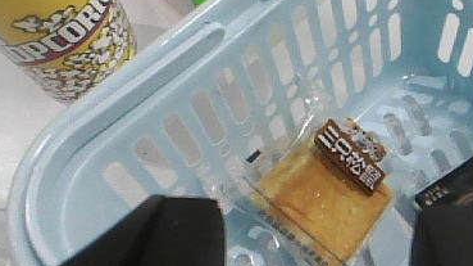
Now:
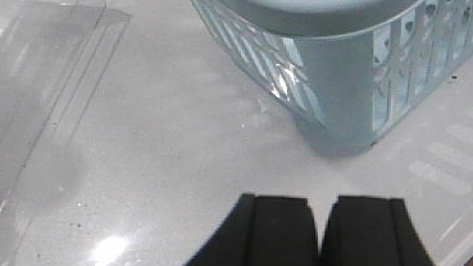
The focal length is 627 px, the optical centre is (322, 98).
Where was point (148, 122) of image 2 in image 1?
out of view
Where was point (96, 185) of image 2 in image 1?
out of view
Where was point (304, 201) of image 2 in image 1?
on the gripper
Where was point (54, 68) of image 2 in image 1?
out of view
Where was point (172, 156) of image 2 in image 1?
out of view
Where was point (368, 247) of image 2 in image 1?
on the gripper
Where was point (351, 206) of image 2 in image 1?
on the gripper
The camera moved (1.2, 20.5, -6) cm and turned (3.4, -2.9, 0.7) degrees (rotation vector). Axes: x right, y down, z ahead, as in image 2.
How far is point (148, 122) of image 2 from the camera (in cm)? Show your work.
Same point in image 1: out of view, so can't triangulate
Estimated depth ≈ 46.2 cm
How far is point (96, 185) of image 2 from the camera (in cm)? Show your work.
Same point in image 1: out of view, so can't triangulate
Estimated depth ≈ 43.8 cm
